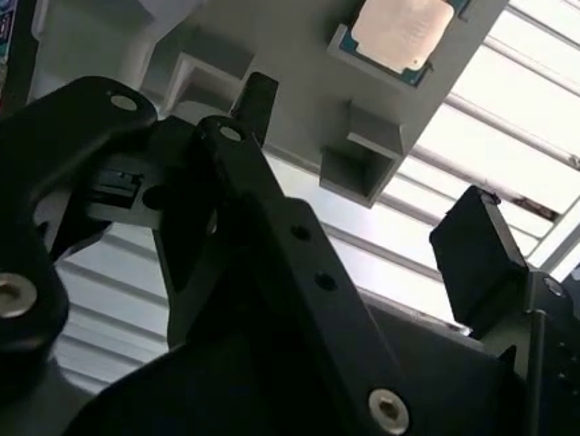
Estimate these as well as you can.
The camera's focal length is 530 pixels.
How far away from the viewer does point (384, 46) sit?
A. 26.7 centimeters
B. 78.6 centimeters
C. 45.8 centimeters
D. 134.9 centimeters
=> A
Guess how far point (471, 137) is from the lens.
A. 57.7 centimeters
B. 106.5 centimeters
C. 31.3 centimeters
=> C
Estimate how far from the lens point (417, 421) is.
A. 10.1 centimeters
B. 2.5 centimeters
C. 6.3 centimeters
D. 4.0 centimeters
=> C
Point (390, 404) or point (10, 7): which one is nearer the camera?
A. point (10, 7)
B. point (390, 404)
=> B
